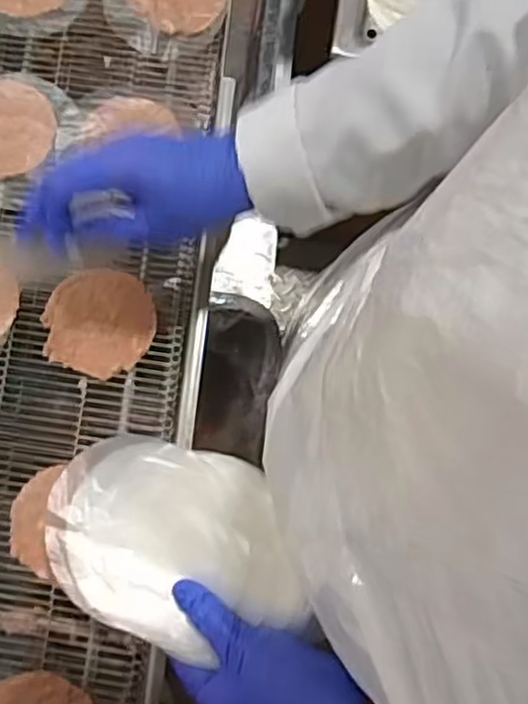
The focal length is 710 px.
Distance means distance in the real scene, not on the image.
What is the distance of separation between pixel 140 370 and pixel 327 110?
245 millimetres

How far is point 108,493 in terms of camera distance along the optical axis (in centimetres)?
47.2

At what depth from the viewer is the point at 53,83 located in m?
0.573

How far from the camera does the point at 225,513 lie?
45.9 cm

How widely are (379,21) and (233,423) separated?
522mm

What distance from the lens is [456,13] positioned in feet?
1.297

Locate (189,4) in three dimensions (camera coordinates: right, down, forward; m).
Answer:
(-0.067, -0.302, 0.596)

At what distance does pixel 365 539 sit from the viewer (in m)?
0.263

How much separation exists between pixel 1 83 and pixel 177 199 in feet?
0.858

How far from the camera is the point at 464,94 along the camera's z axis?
1.265 ft

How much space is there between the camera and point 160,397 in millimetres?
549

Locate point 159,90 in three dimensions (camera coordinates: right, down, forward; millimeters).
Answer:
(-92, -226, 590)

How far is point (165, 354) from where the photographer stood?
551 mm

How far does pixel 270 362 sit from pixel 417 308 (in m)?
0.581

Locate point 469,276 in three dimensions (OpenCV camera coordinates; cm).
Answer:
(5.1, -2.1, 19.8)

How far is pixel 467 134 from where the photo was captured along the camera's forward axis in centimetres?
39.8

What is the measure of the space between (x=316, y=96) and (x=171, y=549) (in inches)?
11.80
